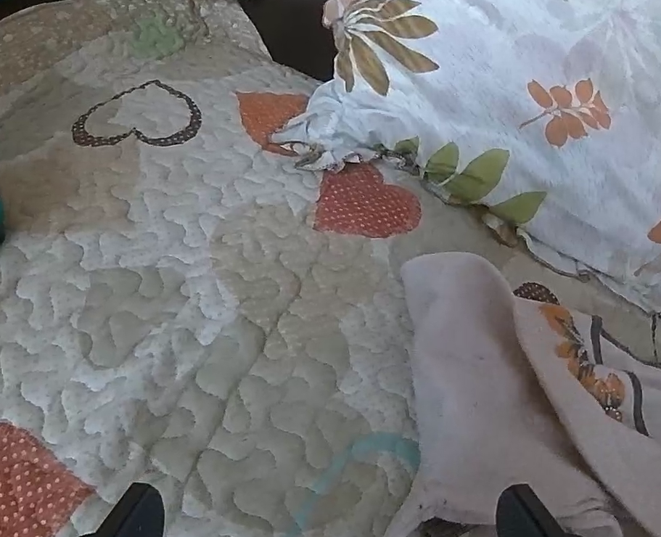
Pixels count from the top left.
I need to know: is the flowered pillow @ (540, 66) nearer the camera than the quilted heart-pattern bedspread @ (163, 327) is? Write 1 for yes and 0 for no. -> 0
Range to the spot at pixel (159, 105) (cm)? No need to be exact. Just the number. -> 36
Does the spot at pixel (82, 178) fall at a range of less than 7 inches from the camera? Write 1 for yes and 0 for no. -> 0
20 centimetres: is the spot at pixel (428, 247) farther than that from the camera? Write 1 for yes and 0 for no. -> 1
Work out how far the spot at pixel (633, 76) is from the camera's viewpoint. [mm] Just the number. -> 295
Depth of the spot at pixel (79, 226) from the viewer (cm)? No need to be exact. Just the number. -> 25
